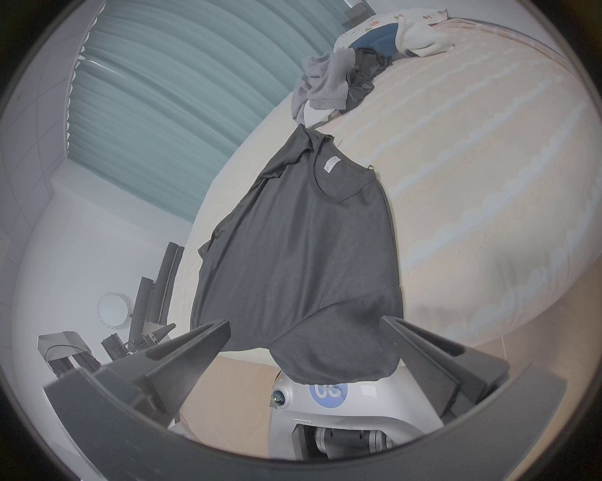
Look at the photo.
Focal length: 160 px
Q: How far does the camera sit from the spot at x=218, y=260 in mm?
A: 432 millimeters from the camera.
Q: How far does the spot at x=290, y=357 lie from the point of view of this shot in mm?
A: Roughly 174 millimeters.
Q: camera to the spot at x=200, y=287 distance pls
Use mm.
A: I'd say 462 millimeters.
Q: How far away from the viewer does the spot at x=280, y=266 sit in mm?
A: Estimated at 249 millimeters.
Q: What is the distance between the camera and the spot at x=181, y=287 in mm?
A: Its depth is about 729 millimeters.
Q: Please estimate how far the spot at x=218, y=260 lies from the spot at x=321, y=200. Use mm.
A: About 348 millimeters.
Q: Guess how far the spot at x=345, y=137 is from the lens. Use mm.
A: Approximately 266 millimeters.
